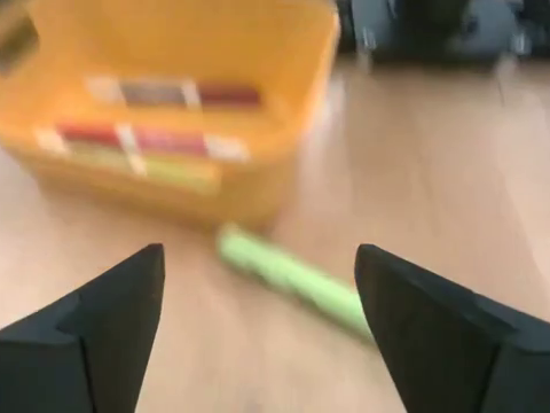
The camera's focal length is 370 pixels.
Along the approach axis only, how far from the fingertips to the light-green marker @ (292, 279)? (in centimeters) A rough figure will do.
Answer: 7 cm
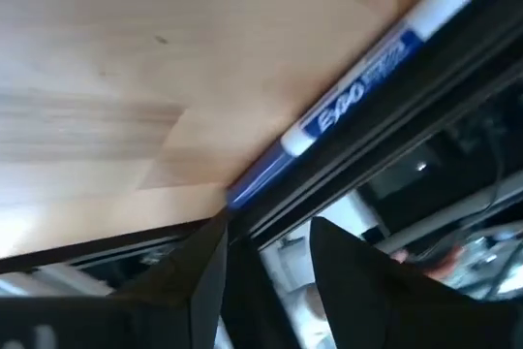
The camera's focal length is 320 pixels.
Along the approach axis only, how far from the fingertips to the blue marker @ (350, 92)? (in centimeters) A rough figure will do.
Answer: 2 cm
